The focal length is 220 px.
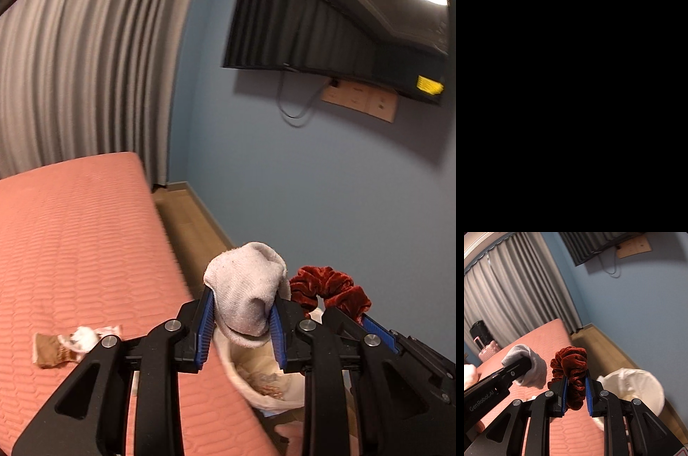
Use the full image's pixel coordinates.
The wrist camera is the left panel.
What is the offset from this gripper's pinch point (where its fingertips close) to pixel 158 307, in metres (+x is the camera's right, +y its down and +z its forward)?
(-0.146, 0.120, 0.259)

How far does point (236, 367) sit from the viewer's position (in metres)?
0.45

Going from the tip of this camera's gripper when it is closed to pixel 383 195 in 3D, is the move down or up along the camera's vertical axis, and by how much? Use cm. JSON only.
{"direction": "up", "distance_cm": 12.2}

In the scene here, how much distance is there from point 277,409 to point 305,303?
0.29 m

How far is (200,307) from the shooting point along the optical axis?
0.09 m

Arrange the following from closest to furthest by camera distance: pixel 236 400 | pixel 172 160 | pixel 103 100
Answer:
pixel 236 400
pixel 103 100
pixel 172 160

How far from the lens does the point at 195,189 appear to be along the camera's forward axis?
1.66 meters

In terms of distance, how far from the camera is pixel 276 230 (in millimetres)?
892

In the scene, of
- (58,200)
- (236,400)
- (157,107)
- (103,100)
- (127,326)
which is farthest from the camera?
(157,107)

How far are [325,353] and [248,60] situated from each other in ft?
3.06

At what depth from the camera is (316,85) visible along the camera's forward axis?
546 mm

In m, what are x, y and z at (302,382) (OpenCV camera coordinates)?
(0.171, 0.369, 0.393)

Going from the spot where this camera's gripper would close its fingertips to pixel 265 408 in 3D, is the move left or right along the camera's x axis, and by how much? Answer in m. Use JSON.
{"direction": "right", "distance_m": 0.052}

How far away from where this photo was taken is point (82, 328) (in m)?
0.29

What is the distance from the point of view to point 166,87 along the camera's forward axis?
4.289 feet

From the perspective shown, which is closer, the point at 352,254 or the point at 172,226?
the point at 352,254

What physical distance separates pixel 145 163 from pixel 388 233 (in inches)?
64.34

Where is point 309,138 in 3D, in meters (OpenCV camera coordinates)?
(0.269, -0.300, 0.637)

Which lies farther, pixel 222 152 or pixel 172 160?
pixel 172 160

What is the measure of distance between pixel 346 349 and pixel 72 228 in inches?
27.28

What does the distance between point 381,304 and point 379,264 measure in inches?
5.16

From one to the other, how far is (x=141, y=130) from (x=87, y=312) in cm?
144.7

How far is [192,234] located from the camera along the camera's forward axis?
136.7cm

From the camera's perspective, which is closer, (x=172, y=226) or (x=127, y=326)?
(x=127, y=326)

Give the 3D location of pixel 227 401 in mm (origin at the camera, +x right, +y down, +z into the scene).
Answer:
(-6, 278, 263)

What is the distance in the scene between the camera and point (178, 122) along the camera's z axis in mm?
1499

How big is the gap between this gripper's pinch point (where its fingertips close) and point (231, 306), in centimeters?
3.9
